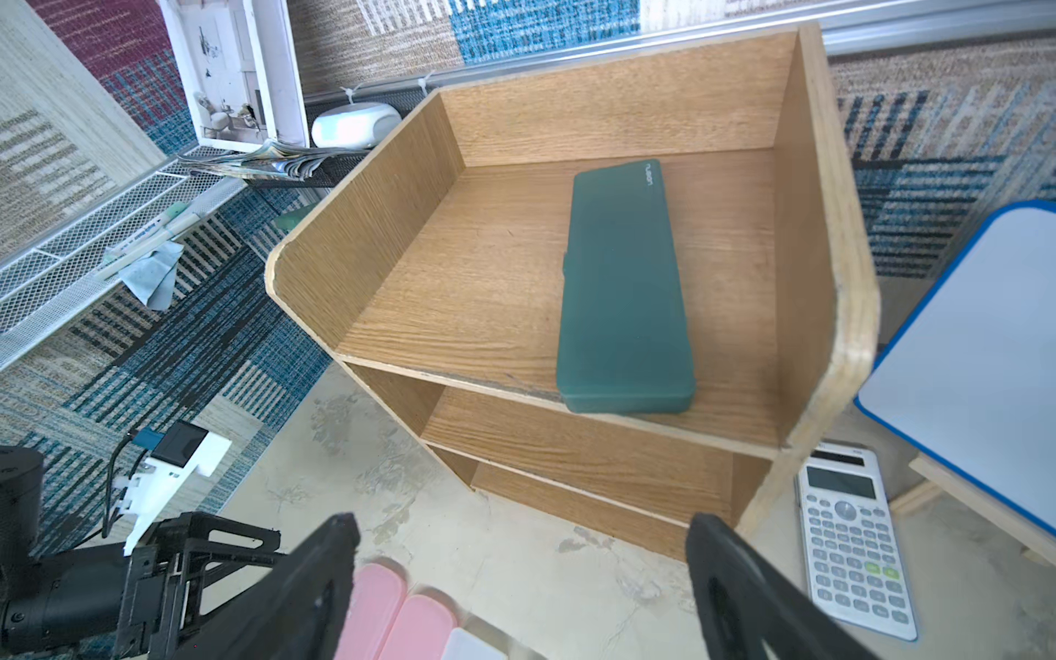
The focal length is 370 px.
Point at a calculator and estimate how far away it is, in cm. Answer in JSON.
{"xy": [856, 573], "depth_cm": 36.9}
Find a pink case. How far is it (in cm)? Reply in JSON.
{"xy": [379, 587], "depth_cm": 47.7}
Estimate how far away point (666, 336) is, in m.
0.20
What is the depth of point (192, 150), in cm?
57.0
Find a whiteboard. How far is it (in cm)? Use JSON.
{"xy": [958, 388], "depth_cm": 32.7}
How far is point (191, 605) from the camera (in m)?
0.27
